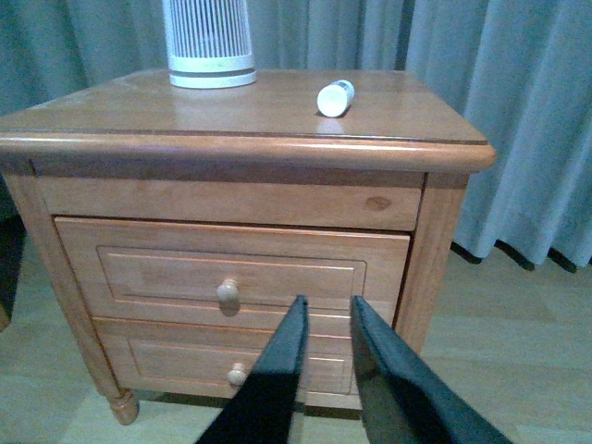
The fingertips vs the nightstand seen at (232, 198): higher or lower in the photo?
lower

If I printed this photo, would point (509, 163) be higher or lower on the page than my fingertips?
higher

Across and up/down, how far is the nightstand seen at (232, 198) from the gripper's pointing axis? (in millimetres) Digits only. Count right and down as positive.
(-70, 86)

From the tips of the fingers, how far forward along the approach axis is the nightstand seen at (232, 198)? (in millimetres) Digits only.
247

